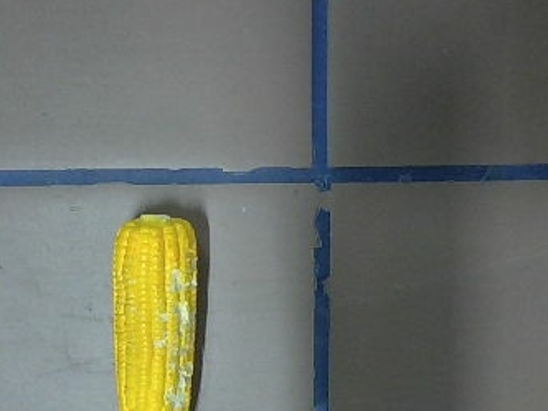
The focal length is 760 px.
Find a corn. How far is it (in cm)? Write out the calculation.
Position in the image: (155, 251)
Edges: (116, 357), (193, 357)
Span in the image = 193 − 116 = 77 px
Actual span ≈ 4.7 cm
Depth = focal length × actual span / span in the image = 760 × 4.7 / 77 = 46.4 cm
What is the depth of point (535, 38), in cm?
46.7
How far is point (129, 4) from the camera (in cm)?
46.7
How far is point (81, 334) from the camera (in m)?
0.503
